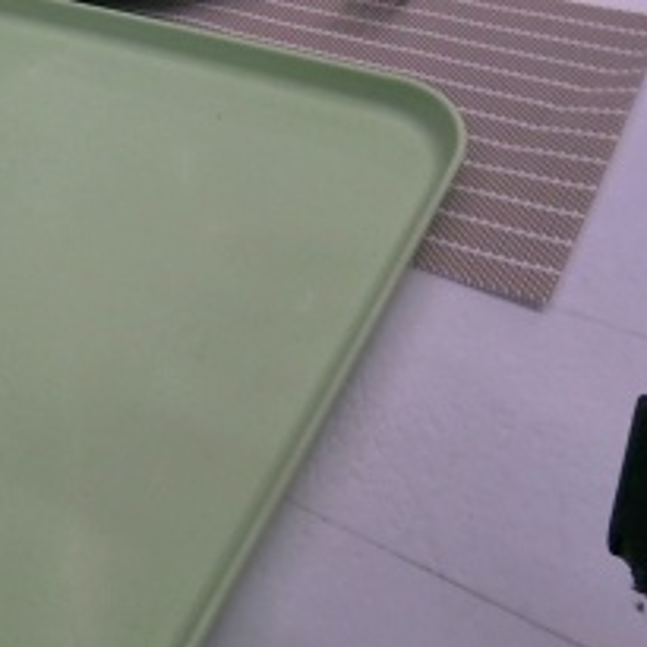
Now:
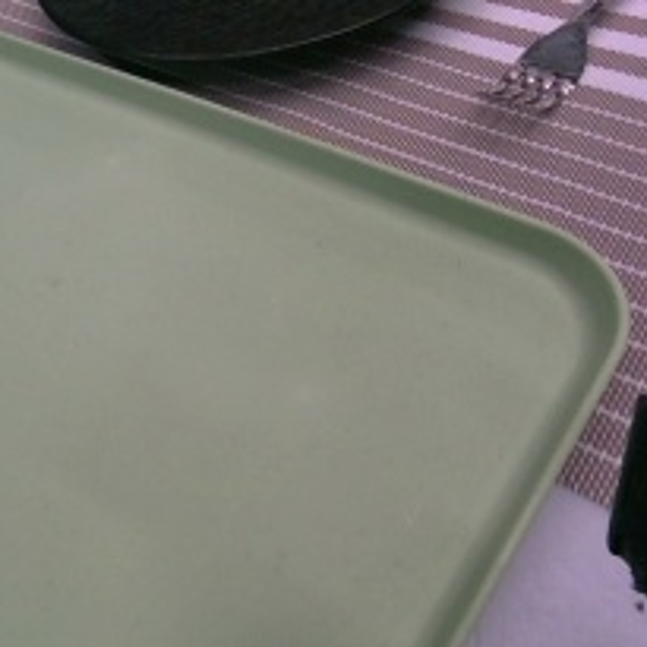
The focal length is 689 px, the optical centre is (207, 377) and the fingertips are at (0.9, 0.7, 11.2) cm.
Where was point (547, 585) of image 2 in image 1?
[414, 342]
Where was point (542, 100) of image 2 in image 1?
out of view
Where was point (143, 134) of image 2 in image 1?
[58, 45]
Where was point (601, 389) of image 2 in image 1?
[441, 196]
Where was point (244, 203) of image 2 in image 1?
[151, 92]
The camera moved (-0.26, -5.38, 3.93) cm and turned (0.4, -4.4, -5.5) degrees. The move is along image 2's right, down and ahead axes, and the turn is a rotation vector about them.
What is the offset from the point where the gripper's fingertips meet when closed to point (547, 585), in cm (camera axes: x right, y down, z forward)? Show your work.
In image 1: (414, 342)
Lens distortion: small
Without the rotation = (414, 342) rotated by (-0.4, 4.4, 5.5) degrees = (475, 369)
Parallax in y = 369 - 585 = -216 px
Pixels from centre = 369 - 377 = -8 px
Depth = (focal length * move down - pixels from centre * move ahead) / parallax = (689 * (-5.38) - (-8) * 3.93) / (-216) = (-3706.82 - (-31.44)) / (-216) = -3675.38 / (-216) = 17.0 cm
Right of the camera = (x - centre x) * depth / focal length = (547 - 207) * 17.0 / 689 = 8.4 cm
Down from the camera = (y - centre y) * depth / focal length = (585 - 377) * 17.0 / 689 = 5.1 cm
From the fingertips = (right, down, depth) - fingertips = (8.4, 5.1, 17.0) - (0.9, 0.7, 11.2) = (7.5, 4.4, 5.8) cm
Between the fingers? no
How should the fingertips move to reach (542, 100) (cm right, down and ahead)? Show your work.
In image 1: out of view, so can't triangulate
Estimated depth: about 25.0 cm
Right of the camera: about 12.3 cm
Down from the camera: about -10.2 cm
From the fingertips = (right, down, depth) - fingertips = (12.3, -10.2, 25.0) - (0.9, 0.7, 11.2) = (11.4, -10.9, 13.8) cm
Between the fingers? no
